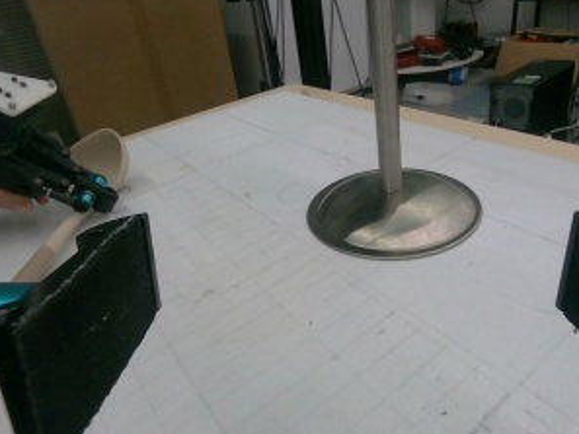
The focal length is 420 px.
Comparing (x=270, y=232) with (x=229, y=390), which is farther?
(x=270, y=232)

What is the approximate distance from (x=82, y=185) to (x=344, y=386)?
31.7 centimetres

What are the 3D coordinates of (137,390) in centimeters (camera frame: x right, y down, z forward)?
(-8.4, 9.6, 23.9)

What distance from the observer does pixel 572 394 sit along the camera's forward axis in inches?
7.59

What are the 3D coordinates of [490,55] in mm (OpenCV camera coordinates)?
(1477, -1190, 3014)

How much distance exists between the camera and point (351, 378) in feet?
0.734

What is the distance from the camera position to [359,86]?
2.238 metres

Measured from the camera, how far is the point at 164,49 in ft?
5.989

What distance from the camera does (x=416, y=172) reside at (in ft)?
1.292

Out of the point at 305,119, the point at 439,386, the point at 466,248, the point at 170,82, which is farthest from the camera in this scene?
the point at 170,82

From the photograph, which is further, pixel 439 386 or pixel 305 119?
pixel 305 119

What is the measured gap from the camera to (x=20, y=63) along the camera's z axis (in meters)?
2.295

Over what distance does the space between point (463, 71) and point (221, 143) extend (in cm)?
273.3

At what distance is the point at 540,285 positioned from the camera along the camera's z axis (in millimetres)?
258

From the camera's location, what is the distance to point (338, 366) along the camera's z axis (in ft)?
0.759

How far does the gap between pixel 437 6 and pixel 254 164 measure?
3381mm

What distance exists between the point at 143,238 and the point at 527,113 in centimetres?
173.9

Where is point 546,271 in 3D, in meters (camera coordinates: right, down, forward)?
(0.169, 0.036, 0.268)

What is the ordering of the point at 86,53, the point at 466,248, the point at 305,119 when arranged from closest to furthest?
the point at 466,248, the point at 305,119, the point at 86,53

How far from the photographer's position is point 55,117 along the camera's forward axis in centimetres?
236.4

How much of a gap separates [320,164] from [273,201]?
3.38 inches

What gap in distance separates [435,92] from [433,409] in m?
2.804

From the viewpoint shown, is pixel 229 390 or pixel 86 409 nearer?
pixel 86 409
